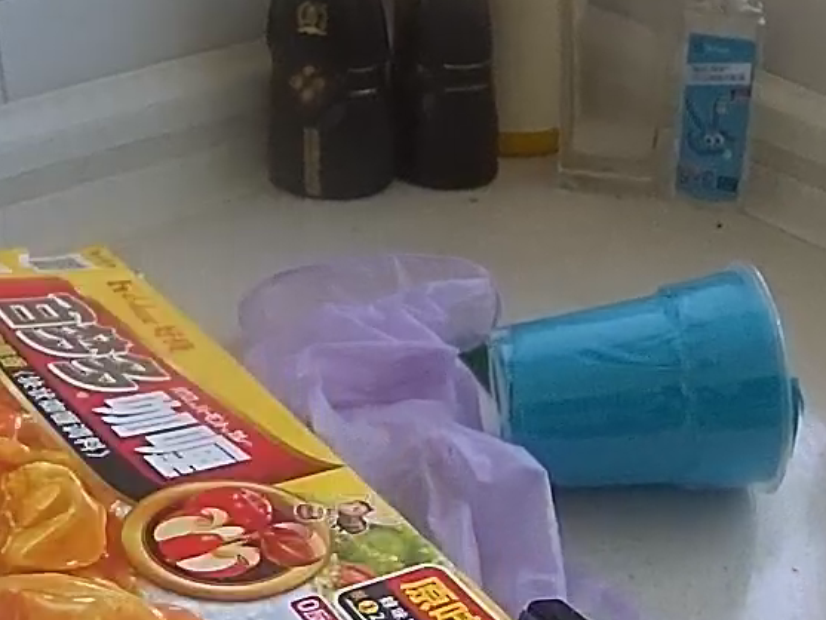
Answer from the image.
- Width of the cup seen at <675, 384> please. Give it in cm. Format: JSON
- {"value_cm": 5.4}
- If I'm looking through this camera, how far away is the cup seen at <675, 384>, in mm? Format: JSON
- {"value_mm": 291}
